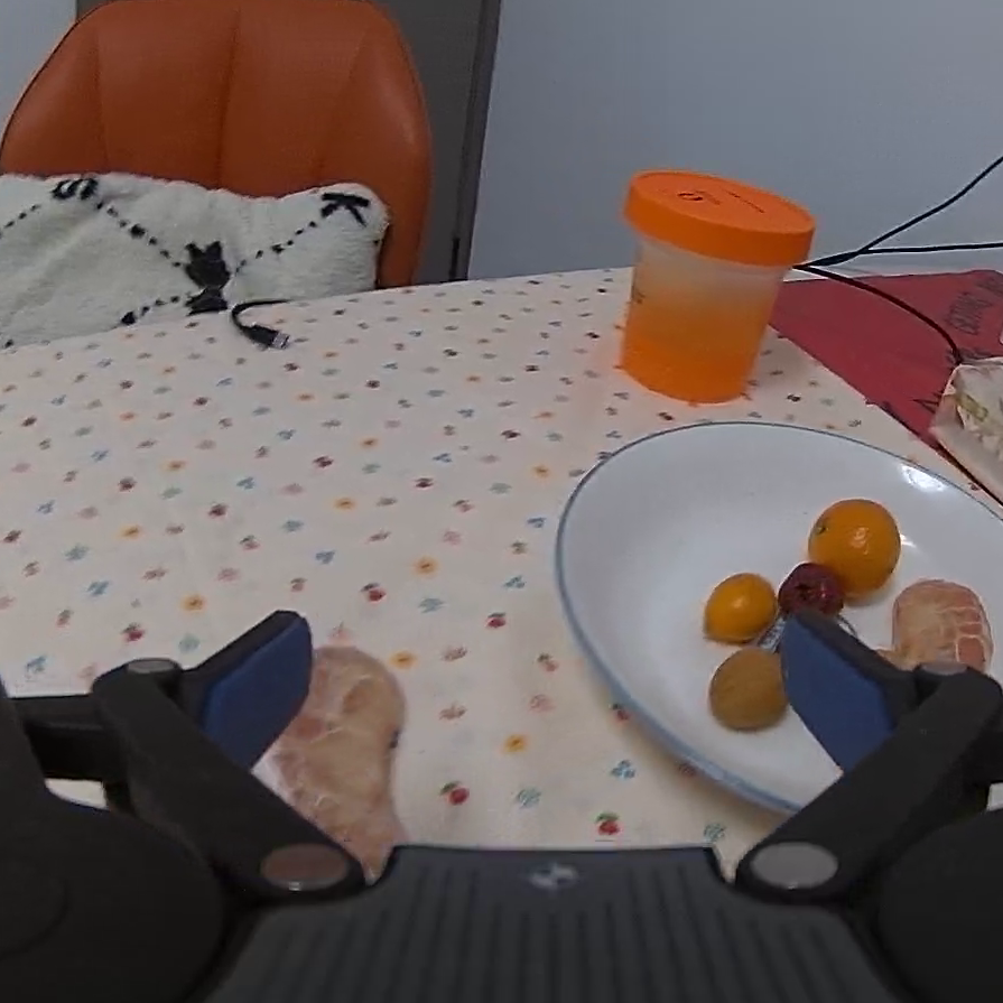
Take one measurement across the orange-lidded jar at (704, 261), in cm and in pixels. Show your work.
Actual size ~ 12.9 cm
Endpoints: (660, 393), (732, 179)
Size in the image = sqrt((732 - 660)**2 + (393 - 179)**2) = 226 px
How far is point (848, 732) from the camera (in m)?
0.114
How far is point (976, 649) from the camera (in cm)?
27.1
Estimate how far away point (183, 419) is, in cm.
37.3
